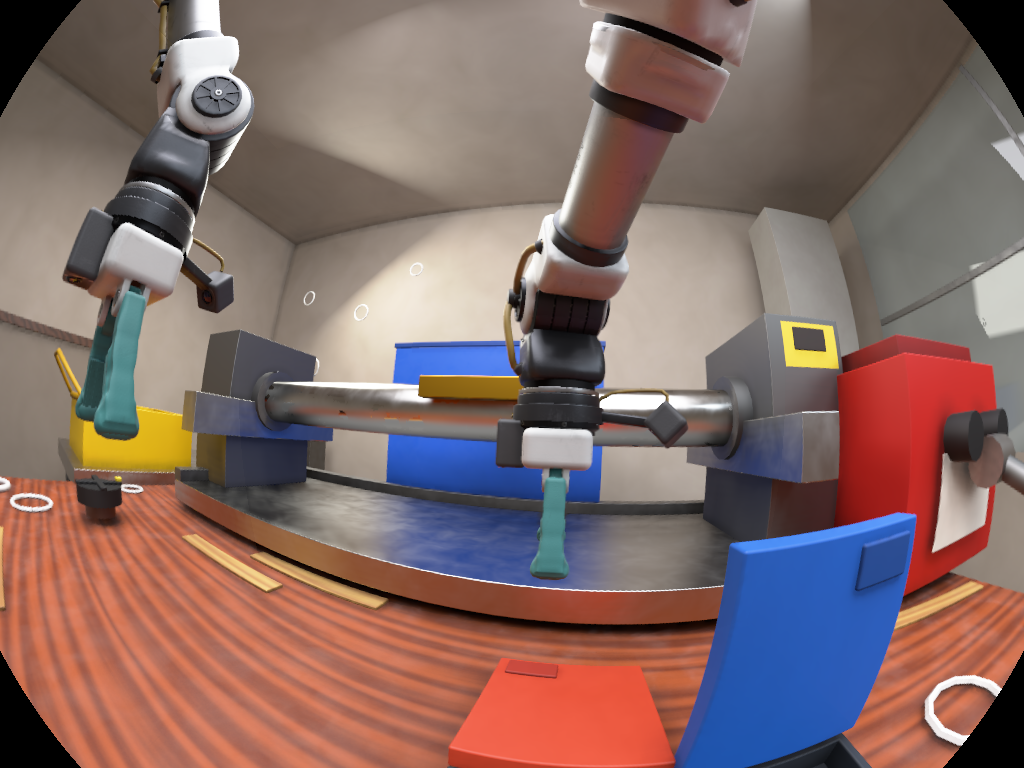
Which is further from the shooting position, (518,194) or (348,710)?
(518,194)

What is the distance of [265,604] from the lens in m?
0.313

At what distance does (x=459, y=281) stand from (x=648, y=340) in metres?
1.210

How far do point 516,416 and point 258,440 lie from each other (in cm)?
82.9

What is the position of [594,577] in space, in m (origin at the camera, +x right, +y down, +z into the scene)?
(0.109, 0.257, 0.404)

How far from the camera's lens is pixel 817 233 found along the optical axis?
1.342 metres

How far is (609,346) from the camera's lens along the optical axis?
188.8cm

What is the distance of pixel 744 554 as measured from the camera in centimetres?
11.9

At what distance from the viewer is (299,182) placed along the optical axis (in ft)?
5.757

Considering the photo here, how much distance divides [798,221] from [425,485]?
2.309m

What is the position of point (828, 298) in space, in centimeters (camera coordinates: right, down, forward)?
(171.0, -46.2, 128.8)

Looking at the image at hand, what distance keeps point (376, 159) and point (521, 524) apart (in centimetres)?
206.9

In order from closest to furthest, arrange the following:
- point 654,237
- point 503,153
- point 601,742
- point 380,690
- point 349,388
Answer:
1. point 601,742
2. point 380,690
3. point 349,388
4. point 503,153
5. point 654,237

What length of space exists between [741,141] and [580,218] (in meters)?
2.000

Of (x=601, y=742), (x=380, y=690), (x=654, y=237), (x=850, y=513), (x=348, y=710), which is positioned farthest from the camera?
(x=654, y=237)

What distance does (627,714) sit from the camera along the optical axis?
16.5cm

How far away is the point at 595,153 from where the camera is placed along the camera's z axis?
0.492ft

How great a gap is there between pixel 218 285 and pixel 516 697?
15.12 inches

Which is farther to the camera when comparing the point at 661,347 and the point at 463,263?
the point at 463,263

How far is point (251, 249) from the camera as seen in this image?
206.5 centimetres

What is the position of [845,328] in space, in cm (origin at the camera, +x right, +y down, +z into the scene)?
(179.7, -29.9, 124.4)

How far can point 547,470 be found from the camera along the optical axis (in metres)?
0.228

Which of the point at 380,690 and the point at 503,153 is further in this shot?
the point at 503,153
